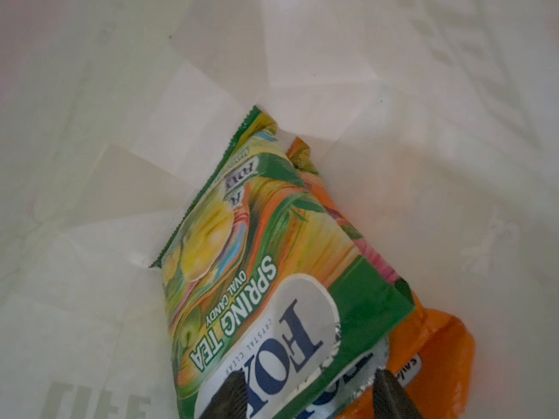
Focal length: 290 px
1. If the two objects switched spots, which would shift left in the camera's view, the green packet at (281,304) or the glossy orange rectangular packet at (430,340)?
The glossy orange rectangular packet.
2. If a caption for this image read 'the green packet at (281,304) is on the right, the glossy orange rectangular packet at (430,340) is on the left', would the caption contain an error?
Yes.
